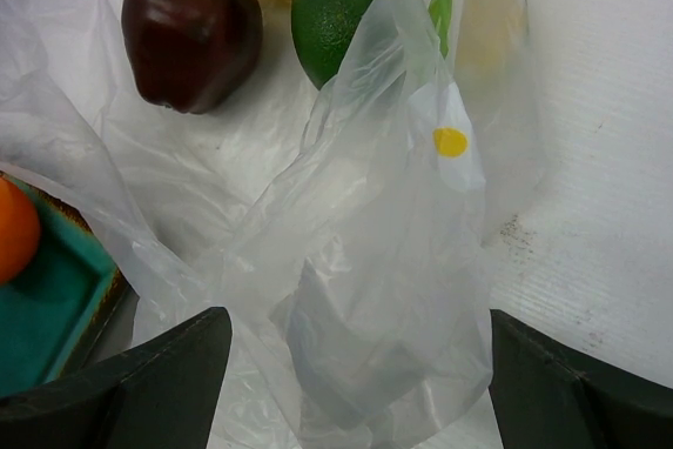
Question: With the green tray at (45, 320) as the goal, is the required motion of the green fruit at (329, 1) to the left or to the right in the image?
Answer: left

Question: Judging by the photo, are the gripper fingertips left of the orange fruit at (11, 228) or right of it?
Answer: right

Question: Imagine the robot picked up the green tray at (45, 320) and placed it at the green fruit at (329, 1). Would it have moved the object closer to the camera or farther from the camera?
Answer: closer

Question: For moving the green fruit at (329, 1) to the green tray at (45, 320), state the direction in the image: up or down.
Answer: down

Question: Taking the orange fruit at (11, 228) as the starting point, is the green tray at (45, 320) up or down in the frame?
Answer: down

